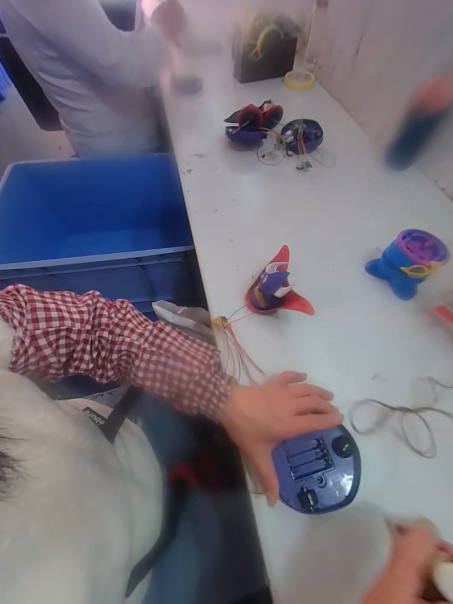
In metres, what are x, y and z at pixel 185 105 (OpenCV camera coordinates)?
(-0.148, -0.702, 0.912)

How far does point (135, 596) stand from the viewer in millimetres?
322

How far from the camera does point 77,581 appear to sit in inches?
8.39

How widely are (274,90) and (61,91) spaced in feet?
2.260

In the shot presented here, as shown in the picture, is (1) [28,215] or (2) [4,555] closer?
(2) [4,555]

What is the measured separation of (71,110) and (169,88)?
1.046 ft

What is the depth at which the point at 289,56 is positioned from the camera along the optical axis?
0.861 m

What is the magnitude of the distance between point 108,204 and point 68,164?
159 mm

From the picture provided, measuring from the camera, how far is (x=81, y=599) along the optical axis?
211mm

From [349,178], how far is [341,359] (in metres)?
0.504

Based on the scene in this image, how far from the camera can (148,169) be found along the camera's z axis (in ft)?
2.624

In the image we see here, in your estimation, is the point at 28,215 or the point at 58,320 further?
the point at 28,215

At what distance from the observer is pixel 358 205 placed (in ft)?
2.204

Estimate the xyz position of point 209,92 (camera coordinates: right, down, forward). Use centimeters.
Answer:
(-5.7, -68.9, 83.9)

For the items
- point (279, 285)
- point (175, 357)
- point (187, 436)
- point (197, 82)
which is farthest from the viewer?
point (197, 82)

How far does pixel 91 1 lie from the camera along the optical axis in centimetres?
61.5

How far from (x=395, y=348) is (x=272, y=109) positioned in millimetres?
668

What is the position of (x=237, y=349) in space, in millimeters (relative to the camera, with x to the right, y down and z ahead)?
(18, 76, 406)

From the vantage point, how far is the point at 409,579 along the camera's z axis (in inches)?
7.40

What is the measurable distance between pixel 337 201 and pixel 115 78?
0.665 metres

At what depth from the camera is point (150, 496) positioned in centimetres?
36.8

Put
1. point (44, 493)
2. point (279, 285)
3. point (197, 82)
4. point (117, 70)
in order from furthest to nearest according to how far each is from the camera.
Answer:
1. point (197, 82)
2. point (117, 70)
3. point (279, 285)
4. point (44, 493)

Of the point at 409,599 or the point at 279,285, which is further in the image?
the point at 279,285
